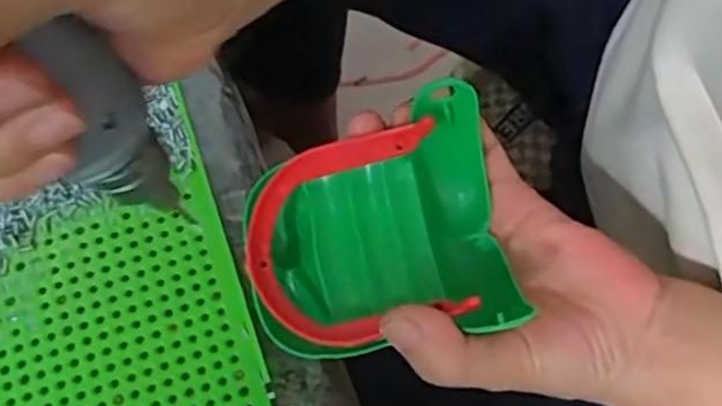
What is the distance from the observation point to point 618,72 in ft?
1.256

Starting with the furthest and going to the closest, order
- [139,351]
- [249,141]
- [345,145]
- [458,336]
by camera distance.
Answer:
[249,141] → [139,351] → [345,145] → [458,336]

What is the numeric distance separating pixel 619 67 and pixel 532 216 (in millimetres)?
123

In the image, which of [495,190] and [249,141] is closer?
[495,190]

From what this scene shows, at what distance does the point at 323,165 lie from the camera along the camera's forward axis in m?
0.288

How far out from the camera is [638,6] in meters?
0.393

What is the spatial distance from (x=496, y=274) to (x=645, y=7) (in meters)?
0.176

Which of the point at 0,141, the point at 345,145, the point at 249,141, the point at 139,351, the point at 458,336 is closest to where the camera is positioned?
the point at 0,141

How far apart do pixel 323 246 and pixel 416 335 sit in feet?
0.191

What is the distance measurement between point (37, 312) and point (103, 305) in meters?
0.028

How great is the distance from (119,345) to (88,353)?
0.043 feet

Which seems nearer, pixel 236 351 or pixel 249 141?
pixel 236 351

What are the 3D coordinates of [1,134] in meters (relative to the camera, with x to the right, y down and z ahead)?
(-0.076, -0.014, 0.160)

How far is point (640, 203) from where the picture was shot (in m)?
0.355

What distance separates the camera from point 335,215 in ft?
0.956

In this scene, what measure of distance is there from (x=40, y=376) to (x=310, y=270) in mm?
121

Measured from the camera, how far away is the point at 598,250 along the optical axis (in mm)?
298

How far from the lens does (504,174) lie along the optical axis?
0.315 meters

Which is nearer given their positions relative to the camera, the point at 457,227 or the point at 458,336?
the point at 458,336

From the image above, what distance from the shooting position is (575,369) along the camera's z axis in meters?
0.281

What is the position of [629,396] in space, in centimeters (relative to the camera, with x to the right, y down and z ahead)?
(10.4, 7.4, 29.2)

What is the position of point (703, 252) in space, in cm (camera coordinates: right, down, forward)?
(14.6, 2.1, 32.2)

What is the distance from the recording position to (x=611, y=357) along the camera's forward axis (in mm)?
286
